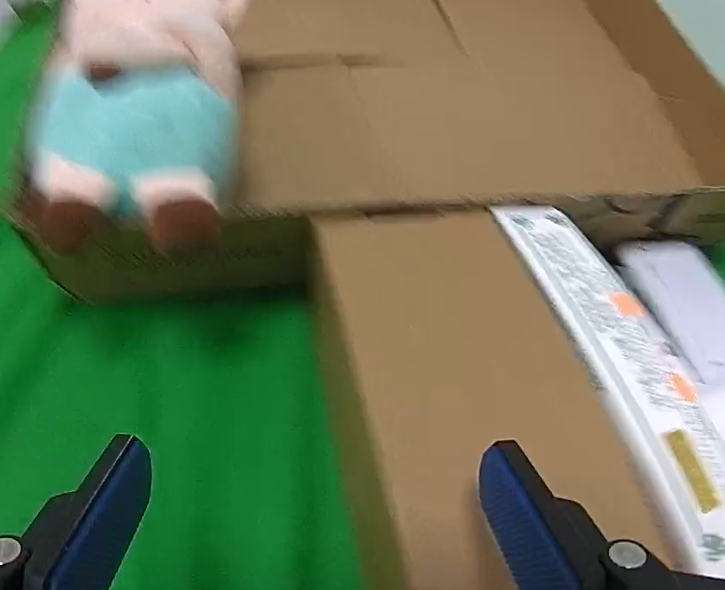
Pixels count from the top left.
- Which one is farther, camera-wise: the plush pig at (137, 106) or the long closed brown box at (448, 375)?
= plush pig
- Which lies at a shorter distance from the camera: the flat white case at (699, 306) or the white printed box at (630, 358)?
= white printed box
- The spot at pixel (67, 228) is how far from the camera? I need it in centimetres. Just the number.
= 16
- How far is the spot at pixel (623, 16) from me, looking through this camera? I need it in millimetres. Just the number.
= 408
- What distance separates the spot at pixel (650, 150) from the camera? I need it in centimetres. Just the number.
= 34
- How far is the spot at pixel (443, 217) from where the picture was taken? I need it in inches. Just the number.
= 8
